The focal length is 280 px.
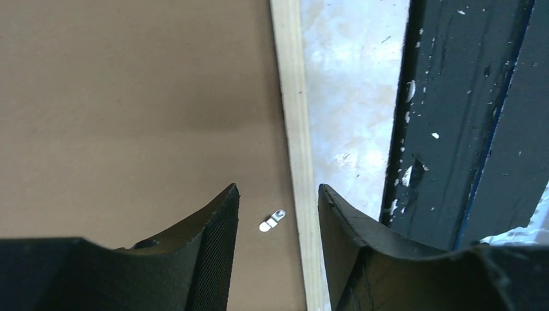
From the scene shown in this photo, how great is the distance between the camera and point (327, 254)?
0.122 meters

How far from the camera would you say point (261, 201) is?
8.61 inches

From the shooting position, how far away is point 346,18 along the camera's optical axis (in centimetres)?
16.6

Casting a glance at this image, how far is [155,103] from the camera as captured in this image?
0.183m

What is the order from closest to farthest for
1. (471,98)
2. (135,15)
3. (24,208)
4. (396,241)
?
(396,241) → (135,15) → (471,98) → (24,208)

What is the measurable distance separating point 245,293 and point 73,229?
6.15 inches

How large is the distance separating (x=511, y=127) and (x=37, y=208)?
0.354m

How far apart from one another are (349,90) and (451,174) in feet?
0.347

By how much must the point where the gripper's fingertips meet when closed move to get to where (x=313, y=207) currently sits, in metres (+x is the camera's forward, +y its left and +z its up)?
(0.074, -0.027, -0.022)

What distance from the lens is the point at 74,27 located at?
162 millimetres

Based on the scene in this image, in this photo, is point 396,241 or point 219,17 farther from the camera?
point 219,17

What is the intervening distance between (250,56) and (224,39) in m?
0.018

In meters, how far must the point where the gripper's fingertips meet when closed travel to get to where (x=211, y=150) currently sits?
0.073

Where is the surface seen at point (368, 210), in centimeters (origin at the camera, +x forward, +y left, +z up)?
(22.6, -7.2, -4.4)

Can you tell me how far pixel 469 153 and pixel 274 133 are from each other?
0.471 feet

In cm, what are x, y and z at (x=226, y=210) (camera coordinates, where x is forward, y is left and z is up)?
(11.1, 2.1, -2.2)

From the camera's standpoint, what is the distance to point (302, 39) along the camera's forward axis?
170 mm

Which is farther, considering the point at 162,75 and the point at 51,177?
the point at 51,177

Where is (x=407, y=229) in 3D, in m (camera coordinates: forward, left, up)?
(0.233, -0.108, -0.062)

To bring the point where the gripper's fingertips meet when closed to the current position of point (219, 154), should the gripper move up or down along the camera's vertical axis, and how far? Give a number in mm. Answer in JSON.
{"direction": "up", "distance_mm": 20}

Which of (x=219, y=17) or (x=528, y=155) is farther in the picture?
(x=528, y=155)

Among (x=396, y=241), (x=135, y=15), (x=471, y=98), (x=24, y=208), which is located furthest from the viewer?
(x=24, y=208)

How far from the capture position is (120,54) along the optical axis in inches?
6.69

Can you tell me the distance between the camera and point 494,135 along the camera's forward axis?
19.3 centimetres

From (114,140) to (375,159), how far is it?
0.187m

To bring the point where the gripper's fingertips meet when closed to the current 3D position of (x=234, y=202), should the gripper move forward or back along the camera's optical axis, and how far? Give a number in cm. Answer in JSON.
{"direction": "back", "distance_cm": 2.2}

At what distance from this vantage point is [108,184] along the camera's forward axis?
0.208m
